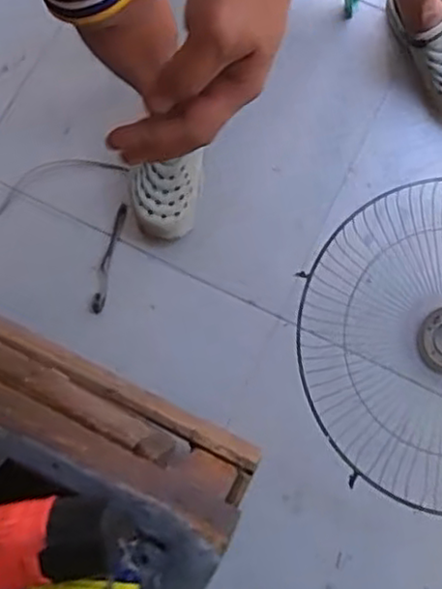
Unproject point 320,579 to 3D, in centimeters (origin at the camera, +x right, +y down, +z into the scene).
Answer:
(16.2, 43.9, 111.8)

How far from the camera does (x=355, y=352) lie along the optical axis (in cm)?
113.2

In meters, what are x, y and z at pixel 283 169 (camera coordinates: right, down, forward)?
(0.114, -0.229, 1.204)

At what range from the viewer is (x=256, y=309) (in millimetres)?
1162

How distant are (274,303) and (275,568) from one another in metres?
0.412

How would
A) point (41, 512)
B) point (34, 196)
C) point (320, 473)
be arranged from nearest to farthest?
point (41, 512) < point (320, 473) < point (34, 196)

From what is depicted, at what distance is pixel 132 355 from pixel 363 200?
1.564ft

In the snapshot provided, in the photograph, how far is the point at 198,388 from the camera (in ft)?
3.829

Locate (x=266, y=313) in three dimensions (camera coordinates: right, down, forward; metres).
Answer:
(0.080, 0.029, 1.159)

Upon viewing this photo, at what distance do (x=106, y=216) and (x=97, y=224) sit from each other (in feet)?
0.070

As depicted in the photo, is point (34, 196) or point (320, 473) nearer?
point (320, 473)

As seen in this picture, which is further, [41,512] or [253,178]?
[253,178]

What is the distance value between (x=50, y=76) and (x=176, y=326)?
52.7 cm

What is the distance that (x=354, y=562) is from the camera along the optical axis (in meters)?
1.109

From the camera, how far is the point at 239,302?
116.4cm

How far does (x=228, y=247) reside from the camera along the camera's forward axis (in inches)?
46.50

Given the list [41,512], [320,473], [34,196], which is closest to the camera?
[41,512]

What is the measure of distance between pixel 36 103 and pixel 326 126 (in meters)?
0.539

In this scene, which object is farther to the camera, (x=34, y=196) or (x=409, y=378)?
(x=34, y=196)

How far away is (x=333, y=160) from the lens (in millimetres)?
1200

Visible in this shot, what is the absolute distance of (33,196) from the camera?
1.245 m

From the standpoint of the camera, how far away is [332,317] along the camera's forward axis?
44.44 inches

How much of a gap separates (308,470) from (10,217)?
66.8 centimetres
